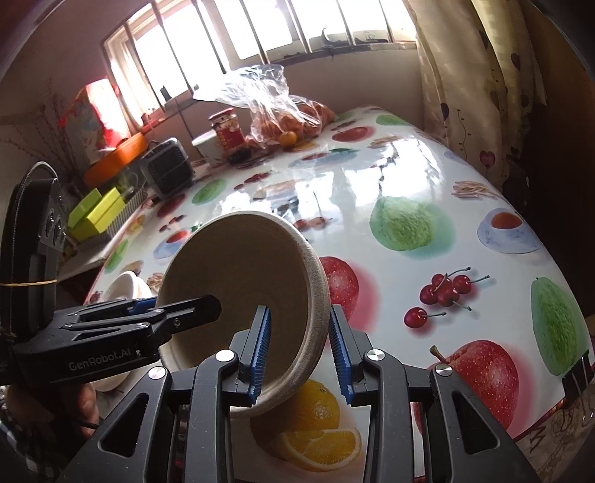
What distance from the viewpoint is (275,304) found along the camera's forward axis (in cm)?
15.5

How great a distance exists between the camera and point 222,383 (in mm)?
67

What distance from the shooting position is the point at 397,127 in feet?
1.278

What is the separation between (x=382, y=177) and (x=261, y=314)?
261 mm

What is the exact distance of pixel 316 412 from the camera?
0.126 m

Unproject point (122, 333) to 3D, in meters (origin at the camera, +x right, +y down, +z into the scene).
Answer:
(-0.075, 0.035, 0.073)

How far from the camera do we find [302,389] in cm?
14.1

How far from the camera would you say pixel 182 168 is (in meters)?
0.493

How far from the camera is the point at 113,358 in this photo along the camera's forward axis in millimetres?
66

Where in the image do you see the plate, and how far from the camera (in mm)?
[126, 284], 255 mm

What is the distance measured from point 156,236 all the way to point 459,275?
474 mm

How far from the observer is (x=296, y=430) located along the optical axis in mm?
119

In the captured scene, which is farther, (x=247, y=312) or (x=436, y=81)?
(x=436, y=81)

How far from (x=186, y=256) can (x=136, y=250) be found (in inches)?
12.60

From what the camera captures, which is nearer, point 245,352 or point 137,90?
point 245,352

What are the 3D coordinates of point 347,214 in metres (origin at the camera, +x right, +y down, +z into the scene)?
(0.058, -0.044, 0.258)

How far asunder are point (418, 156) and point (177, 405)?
38.9cm

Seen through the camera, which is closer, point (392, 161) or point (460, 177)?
point (460, 177)
